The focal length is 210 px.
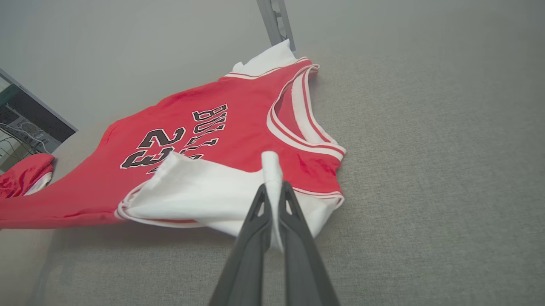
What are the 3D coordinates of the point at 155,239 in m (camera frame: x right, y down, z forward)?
(-0.128, 0.076, 0.229)

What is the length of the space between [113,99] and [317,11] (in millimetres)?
815

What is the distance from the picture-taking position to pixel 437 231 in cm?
15.0

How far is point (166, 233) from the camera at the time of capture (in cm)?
22.8

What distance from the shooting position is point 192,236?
0.21m

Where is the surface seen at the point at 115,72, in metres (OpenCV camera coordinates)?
(-0.561, -0.350, 0.738)

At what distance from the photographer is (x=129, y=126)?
38.7 cm

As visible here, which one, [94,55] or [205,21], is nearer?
[205,21]

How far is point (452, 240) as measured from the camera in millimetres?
144

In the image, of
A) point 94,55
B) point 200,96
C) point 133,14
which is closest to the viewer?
point 200,96

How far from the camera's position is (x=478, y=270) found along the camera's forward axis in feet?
0.43

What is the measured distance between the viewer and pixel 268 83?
0.31 metres

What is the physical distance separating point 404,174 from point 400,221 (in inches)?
1.67

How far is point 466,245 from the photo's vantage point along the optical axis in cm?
14.0

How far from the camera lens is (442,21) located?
0.31 m

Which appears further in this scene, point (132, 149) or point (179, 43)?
point (179, 43)

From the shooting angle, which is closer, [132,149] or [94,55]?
[132,149]

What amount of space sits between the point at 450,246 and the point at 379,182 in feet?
0.22

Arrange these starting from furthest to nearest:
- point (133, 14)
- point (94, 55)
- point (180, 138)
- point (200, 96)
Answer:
1. point (94, 55)
2. point (133, 14)
3. point (200, 96)
4. point (180, 138)

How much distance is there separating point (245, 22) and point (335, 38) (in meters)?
0.37

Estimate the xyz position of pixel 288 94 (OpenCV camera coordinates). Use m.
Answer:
(0.021, -0.097, 0.268)

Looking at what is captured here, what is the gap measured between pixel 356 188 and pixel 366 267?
6.4 cm

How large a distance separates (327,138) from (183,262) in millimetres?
187
